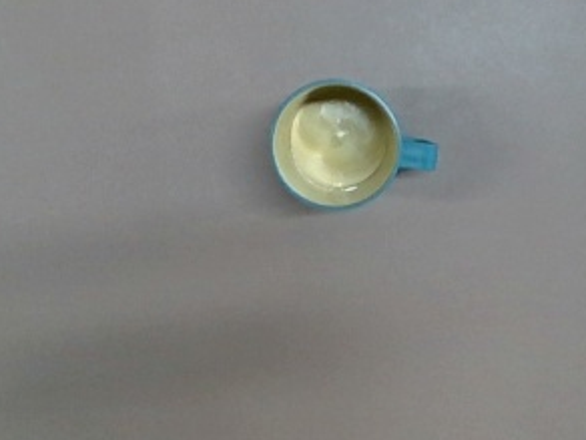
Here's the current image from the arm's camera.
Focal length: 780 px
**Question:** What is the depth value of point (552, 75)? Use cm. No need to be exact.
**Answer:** Close to 56 centimeters.

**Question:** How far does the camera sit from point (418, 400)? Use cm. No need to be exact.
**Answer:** 60 centimeters from the camera.

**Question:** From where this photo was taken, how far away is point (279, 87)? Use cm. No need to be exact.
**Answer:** Depth: 58 centimeters.

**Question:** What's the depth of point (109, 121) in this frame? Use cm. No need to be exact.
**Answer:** 59 centimeters or so.

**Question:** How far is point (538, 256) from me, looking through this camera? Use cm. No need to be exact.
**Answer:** Close to 58 centimeters.

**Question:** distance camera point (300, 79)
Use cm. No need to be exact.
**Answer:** Point (300, 79) sits about 58 centimeters away.

